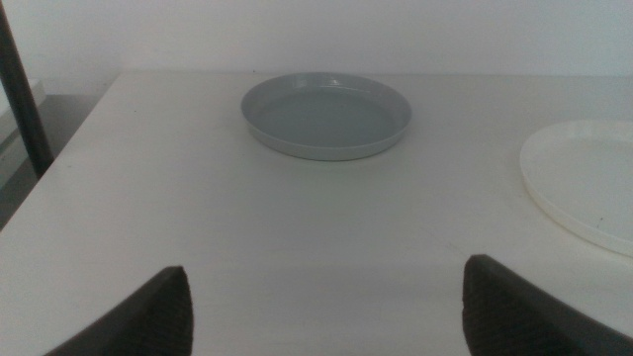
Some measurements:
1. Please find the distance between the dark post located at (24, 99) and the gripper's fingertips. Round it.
38 centimetres.
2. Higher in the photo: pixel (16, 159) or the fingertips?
Pixel (16, 159).
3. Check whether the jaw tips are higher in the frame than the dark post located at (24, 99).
No.
